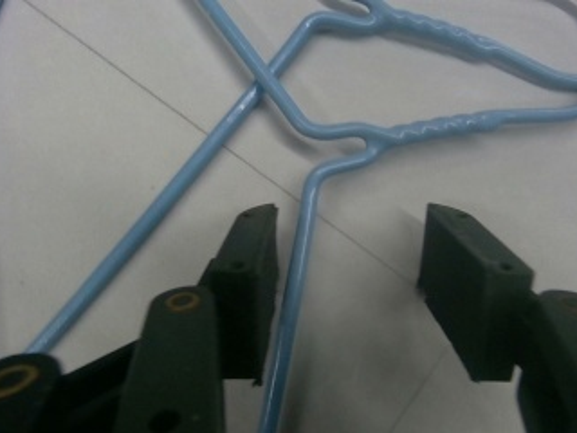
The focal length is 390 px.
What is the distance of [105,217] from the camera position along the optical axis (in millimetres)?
116

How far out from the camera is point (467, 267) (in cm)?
7.1

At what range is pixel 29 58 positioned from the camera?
0.409ft

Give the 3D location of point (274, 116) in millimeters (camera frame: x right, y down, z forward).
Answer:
(-4, -30, 118)

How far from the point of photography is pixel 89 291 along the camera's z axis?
0.367ft

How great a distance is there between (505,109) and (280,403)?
0.350 feet

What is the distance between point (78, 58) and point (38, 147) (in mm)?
30

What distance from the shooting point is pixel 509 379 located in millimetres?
69

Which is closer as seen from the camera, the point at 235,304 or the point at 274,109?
the point at 235,304

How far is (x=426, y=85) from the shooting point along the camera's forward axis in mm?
116

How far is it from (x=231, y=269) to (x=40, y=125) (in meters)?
0.09

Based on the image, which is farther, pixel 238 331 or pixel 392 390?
pixel 392 390

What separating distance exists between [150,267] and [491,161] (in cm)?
10.3

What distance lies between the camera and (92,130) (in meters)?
0.12

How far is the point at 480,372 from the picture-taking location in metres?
0.07

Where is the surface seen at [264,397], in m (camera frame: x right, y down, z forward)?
(-0.006, 0.049, 0.106)
